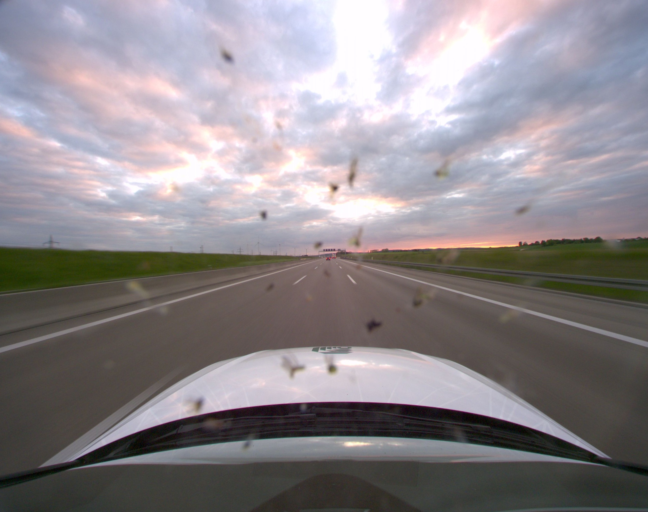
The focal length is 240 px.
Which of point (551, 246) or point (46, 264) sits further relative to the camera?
point (46, 264)

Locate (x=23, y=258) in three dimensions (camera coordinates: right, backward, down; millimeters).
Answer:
(-31662, -25133, 400)

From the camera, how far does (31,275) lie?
23510mm

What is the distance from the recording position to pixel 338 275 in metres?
18.7

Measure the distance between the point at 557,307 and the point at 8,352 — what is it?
1203 centimetres

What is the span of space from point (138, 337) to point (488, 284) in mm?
13645

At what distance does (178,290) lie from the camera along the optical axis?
10852 mm

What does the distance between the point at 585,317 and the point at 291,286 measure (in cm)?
1049

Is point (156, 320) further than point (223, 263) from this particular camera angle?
No

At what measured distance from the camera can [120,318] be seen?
20.5 feet

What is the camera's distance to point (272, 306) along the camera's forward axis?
7468 millimetres

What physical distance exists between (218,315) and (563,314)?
28.6ft

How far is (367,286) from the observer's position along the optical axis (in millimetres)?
11964

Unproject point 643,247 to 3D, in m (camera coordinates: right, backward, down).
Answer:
(12.76, -9.81, -0.27)

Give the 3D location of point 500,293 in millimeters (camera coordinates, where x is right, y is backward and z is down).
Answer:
(6568, -9237, 1464)

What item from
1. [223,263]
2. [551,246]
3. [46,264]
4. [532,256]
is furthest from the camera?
[223,263]

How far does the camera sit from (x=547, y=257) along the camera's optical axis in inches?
524

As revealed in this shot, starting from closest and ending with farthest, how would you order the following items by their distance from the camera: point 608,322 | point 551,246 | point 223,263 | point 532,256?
point 608,322
point 551,246
point 532,256
point 223,263

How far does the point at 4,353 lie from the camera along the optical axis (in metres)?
4.08

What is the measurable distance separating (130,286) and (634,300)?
1597 cm

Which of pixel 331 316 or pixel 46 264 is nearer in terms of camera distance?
pixel 331 316

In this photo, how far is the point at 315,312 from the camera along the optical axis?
6435 millimetres

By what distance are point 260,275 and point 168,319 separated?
14.0 metres
